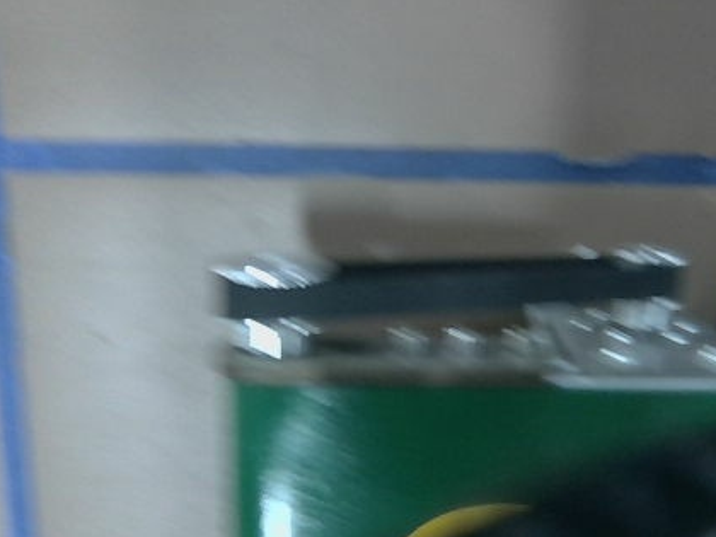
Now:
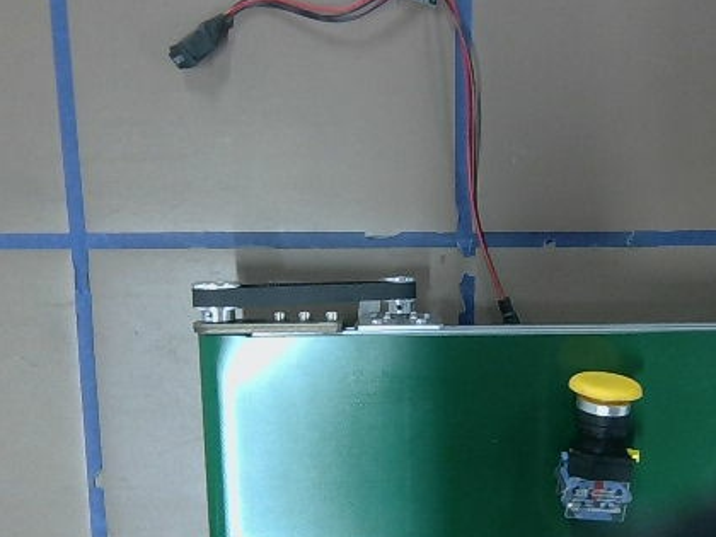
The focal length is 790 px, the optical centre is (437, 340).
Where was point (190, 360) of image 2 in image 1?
[205, 391]
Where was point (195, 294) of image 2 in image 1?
[231, 291]
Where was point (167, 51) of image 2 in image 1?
out of view
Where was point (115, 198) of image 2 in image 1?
[54, 64]
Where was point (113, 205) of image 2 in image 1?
[55, 83]
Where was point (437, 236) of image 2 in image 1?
[703, 164]
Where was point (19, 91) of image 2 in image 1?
out of view
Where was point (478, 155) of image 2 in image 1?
out of view
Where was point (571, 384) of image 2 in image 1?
out of view
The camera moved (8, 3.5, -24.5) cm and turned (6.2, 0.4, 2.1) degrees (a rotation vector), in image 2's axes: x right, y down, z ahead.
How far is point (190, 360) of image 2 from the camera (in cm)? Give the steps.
In image 1: (205, 391)
Lens distortion: small
Without the rotation = (205, 391) rotated by (-6.2, -0.4, -2.1) degrees = (199, 487)
Parallax in y = 487 − 360 = 127 px
Pixels from centre = 487 − 340 = 147 px
Depth = (focal length × move down − pixels from centre × move ahead) / parallax = (790 × 3.5 − 147 × (-24.5)) / 127 = (2765 − (-3601.5)) / 127 = 6366.5 / 127 = 50.1 cm
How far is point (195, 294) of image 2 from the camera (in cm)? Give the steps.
In image 1: (231, 291)
Lens distortion: small
Without the rotation = (231, 291) rotated by (-6.2, -0.4, -2.1) degrees = (225, 384)
Parallax in y = 384 − 294 = 90 px
Pixels from centre = 384 − 340 = 44 px
Depth = (focal length × move down − pixels from centre × move ahead) / parallax = (790 × 3.5 − 44 × (-24.5)) / 90 = (2765 − (-1078)) / 90 = 3843 / 90 = 42.7 cm
